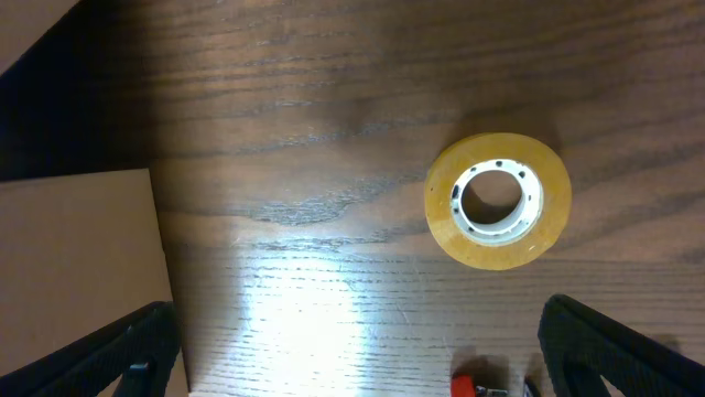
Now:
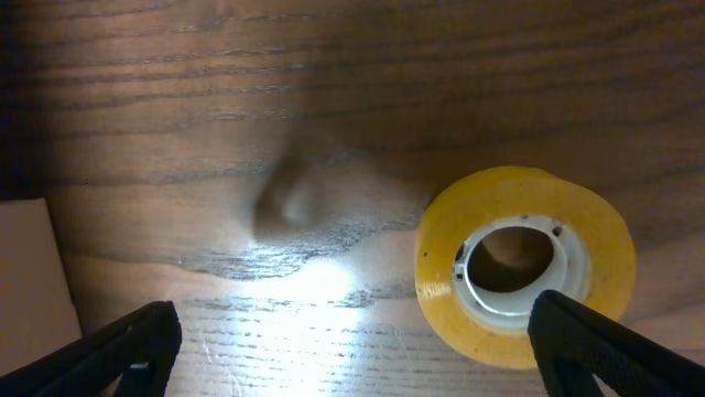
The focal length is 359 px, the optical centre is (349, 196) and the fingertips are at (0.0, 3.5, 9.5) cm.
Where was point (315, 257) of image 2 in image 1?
[351, 205]
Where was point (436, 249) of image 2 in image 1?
[439, 185]
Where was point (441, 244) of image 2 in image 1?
[442, 181]
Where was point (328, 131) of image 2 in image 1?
[361, 112]
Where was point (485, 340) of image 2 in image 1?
[474, 249]
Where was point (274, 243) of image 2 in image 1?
[321, 195]
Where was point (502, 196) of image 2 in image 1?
[482, 146]
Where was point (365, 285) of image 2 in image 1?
[388, 225]
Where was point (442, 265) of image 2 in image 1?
[443, 195]
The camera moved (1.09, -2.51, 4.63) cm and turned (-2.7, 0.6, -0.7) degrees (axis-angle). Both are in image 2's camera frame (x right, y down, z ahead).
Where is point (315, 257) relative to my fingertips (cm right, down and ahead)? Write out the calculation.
In image 1: (351, 205)
Lens distortion: small
Without the rotation = (351, 205) rotated by (2.7, -0.6, 0.7) degrees = (347, 188)
Parallax in y = 188 - 257 = -69 px
Pixels from centre = 188 - 196 = -8 px
Depth = (focal length · move down - pixels from centre · move ahead) / parallax = (359 · (-2.51) - (-8) · 4.63) / (-69) = (-901.09 - (-37.04)) / (-69) = -864.05 / (-69) = 12.5 cm
Right of the camera = (x - centre x) · depth / focal length = (315 - 349) · 12.5 / 359 = -1.2 cm
Down from the camera = (y - centre y) · depth / focal length = (257 - 196) · 12.5 / 359 = 2.1 cm
From the fingertips = (right, down, depth) - fingertips = (-1.2, 2.1, 12.5) - (0.0, 3.5, 9.5) = (-1.2, -1.4, 3.0) cm
Between the fingers? no
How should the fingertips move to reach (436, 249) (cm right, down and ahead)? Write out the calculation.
In image 1: (439, 185)
Lens distortion: small
Without the rotation = (439, 185) rotated by (2.7, -0.6, 0.7) degrees = (435, 169)
Parallax in y = 169 - 249 = -80 px
Pixels from centre = 169 - 196 = -27 px
Depth = (focal length · move down - pixels from centre · move ahead) / parallax = (359 · (-2.51) - (-27) · 4.63) / (-80) = (-901.09 - (-125.01)) / (-80) = -776.08 / (-80) = 9.7 cm
Right of the camera = (x - centre x) · depth / focal length = (436 - 349) · 9.7 / 359 = 2.4 cm
Down from the camera = (y - centre y) · depth / focal length = (249 - 196) · 9.7 / 359 = 1.4 cm
From the fingertips = (right, down, depth) - fingertips = (2.4, 1.4, 9.7) - (0.0, 3.5, 9.5) = (2.4, -2.1, 0.2) cm
Between the fingers? maybe
